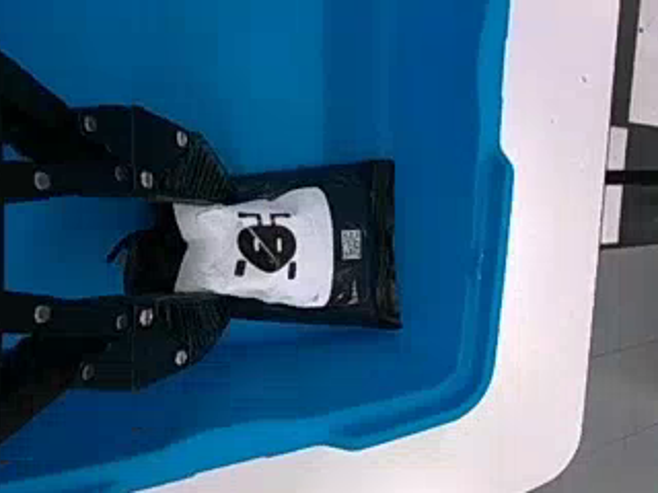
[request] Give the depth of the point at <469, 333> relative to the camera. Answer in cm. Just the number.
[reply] 20.4
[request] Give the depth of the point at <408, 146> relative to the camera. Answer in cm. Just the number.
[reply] 22.9
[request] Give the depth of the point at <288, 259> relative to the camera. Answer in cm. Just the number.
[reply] 19.0
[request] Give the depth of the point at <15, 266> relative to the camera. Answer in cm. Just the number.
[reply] 18.7
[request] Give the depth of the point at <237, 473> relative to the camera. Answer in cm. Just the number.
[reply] 24.5
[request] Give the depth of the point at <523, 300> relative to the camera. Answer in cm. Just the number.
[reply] 31.2
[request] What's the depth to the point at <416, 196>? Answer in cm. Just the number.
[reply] 22.6
